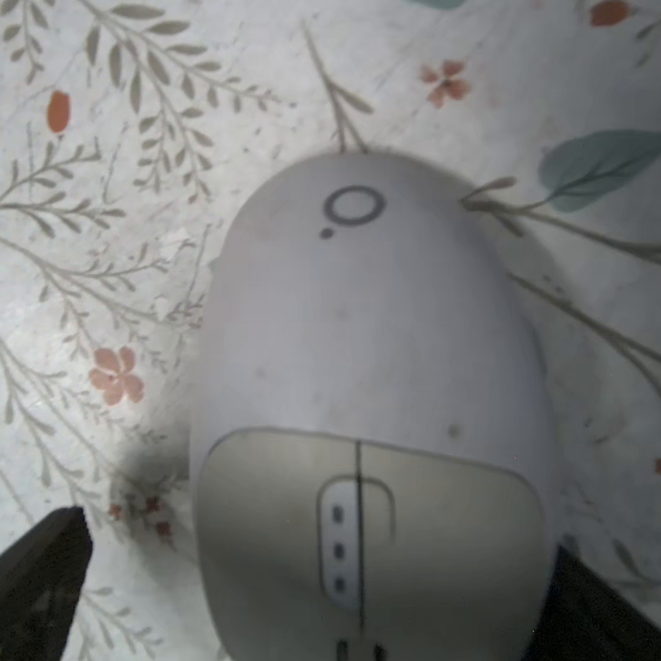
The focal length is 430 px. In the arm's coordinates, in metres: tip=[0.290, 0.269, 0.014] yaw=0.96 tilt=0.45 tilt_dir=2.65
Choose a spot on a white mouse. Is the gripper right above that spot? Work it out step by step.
White mouse: at (375, 469)
Where the gripper would land: (294, 533)
Error right in the picture ≈ 0.014 m
Error up in the picture ≈ 0.025 m
Picture right, in the arm's axes = (cos(yaw), sin(yaw)) = (cos(0.96), sin(0.96)) = (0.574, 0.819)
Picture up, in the arm's axes = (-sin(yaw), cos(yaw)) = (-0.819, 0.574)
Move = error right × picture right + error up × picture up = 0.014 × (0.574, 0.819) + 0.025 × (-0.819, 0.574) = (-0.012, 0.026) m
Goal = tip + move = (0.290, 0.269) + (-0.012, 0.026) = (0.278, 0.295) m
Length of the move = √((-0.012)² + 0.026²) = 0.029 m
Lined up (within 0.02 m)? 0.029 ≥ 0.02, so no
